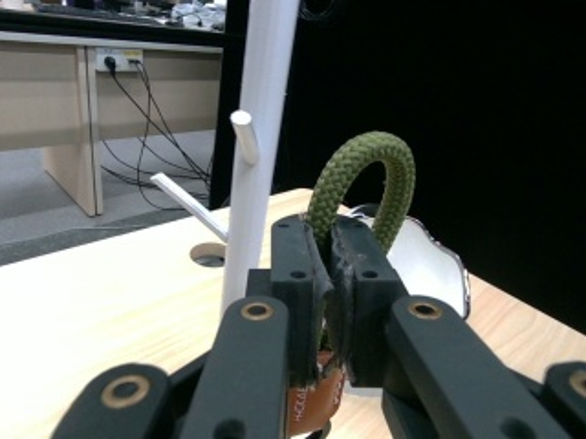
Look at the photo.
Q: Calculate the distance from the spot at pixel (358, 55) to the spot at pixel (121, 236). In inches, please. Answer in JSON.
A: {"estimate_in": 37.5}
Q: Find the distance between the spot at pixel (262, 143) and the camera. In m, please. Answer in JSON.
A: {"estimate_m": 0.186}
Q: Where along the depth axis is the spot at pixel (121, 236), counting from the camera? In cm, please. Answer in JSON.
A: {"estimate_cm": 44.8}
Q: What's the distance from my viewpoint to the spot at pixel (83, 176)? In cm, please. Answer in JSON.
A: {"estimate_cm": 160.4}
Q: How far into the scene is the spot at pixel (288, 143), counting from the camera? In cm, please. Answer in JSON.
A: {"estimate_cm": 143.4}
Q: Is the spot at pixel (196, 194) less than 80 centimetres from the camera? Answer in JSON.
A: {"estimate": false}
